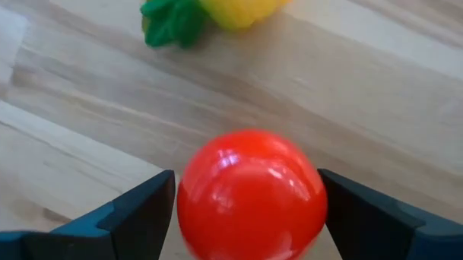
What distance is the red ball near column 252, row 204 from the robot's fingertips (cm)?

Roughly 3.2cm.

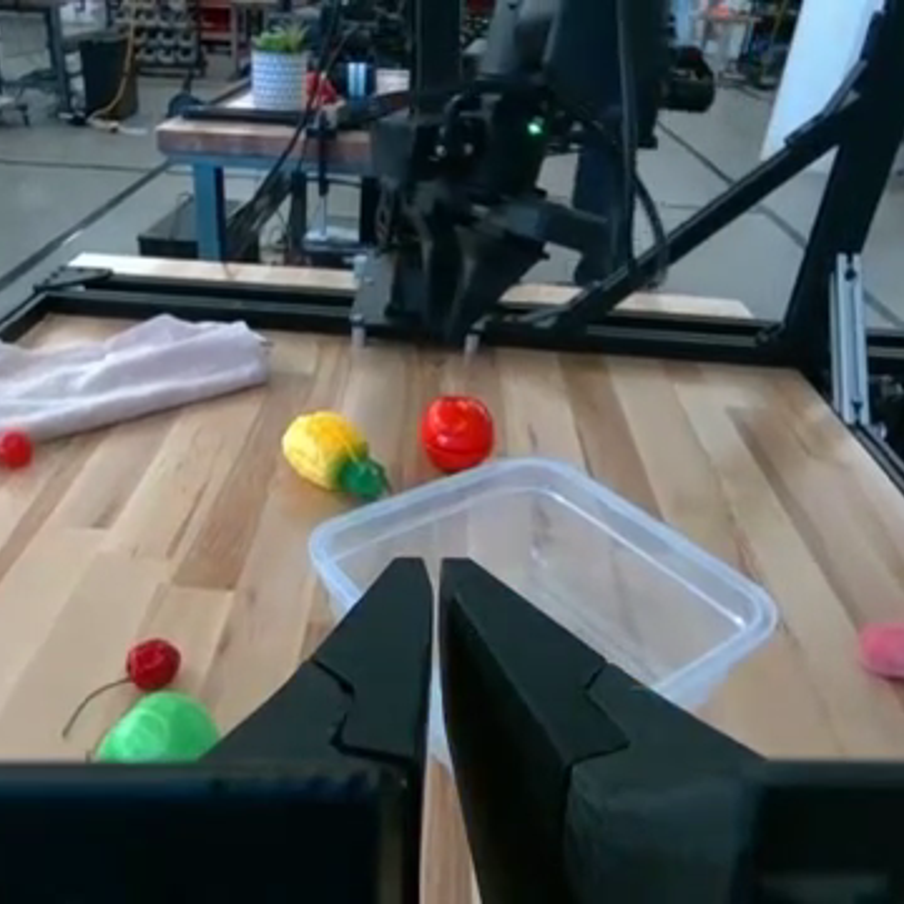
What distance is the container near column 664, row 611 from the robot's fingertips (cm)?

Roughly 34.8cm.

